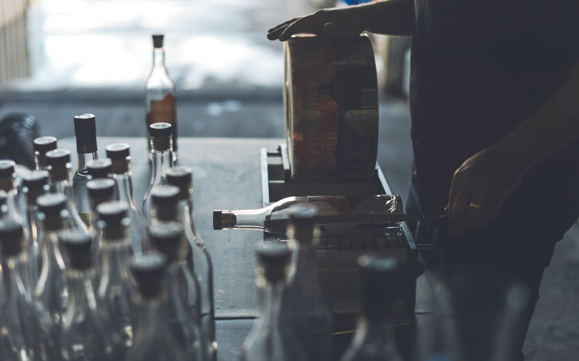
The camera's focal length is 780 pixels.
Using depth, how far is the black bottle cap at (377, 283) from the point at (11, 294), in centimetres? 39.1
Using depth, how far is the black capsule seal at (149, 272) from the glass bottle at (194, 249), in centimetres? 22.3
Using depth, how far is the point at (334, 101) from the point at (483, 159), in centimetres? 28.0
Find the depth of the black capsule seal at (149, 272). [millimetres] 714
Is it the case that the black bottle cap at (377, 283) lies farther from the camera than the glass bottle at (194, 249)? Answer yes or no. No.
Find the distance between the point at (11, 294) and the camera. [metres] 0.823
